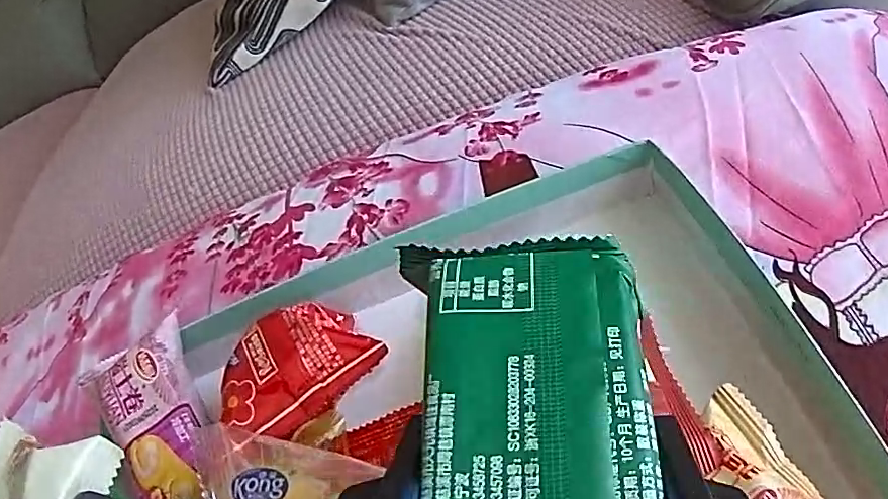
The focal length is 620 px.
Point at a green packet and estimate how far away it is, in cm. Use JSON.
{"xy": [544, 483], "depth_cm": 9.6}
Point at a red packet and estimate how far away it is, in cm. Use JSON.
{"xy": [302, 356], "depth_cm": 21.5}
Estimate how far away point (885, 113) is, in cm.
28.8
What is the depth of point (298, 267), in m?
0.311
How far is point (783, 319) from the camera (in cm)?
20.5
